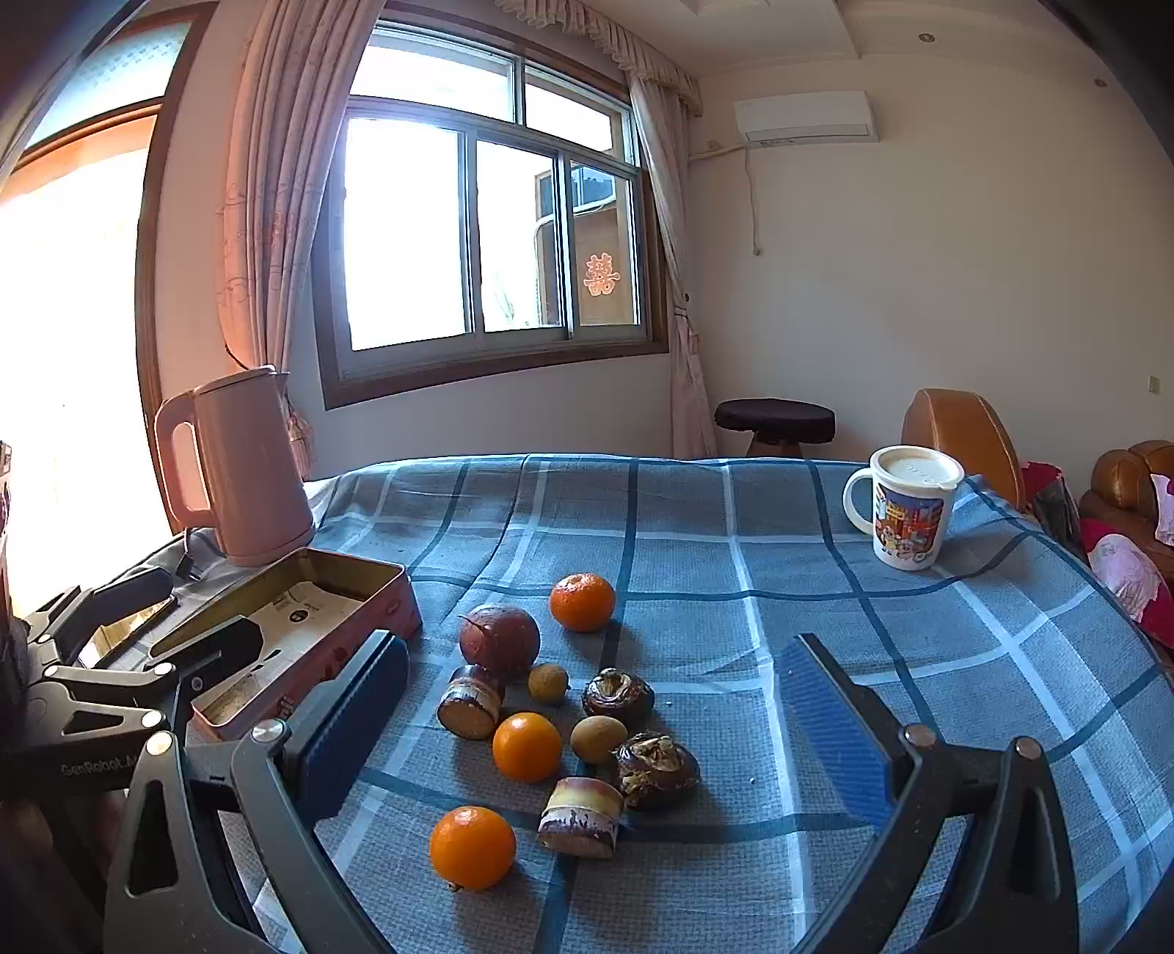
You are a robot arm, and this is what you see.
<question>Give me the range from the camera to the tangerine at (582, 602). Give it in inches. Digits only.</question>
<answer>12</answer>
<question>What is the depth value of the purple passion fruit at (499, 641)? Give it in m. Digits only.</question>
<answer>0.26</answer>
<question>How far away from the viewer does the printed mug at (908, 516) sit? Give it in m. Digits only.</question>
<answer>0.33</answer>
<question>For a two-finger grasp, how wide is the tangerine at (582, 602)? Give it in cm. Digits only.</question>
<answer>5</answer>
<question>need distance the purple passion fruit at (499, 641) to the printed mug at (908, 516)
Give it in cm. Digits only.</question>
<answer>35</answer>
